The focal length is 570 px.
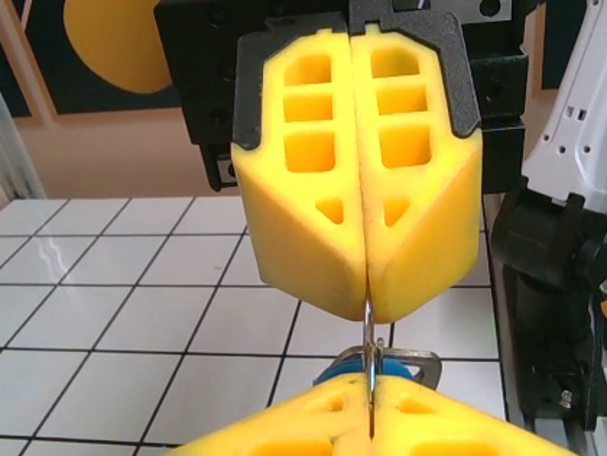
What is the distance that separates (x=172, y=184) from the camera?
2.975ft

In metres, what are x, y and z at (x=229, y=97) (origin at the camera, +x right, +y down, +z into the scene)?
(-0.021, -0.037, 0.164)

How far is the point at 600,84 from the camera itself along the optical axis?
398 millimetres

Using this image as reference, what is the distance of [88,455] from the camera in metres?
0.495

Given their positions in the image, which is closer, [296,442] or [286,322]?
[296,442]

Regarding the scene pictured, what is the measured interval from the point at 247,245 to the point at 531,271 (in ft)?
1.209

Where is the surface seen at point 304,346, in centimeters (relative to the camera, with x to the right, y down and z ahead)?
(0.2, 11.3, 55.7)

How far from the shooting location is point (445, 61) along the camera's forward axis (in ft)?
0.395

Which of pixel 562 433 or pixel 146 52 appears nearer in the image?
pixel 562 433

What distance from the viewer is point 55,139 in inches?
35.95

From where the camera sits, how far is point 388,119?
11.5 centimetres

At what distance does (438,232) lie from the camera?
0.348 feet

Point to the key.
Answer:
(370, 353)

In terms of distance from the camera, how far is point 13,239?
0.810 m

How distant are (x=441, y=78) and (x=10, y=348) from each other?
2.042ft

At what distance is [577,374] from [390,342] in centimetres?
16.6

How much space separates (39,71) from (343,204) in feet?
2.855

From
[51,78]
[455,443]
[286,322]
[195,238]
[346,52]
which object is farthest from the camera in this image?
[51,78]
